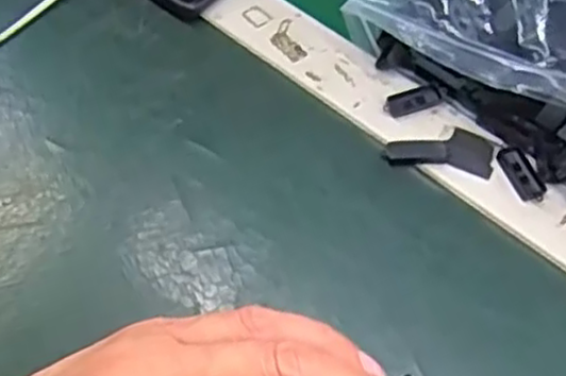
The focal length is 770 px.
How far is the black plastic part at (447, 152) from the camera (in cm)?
37.8
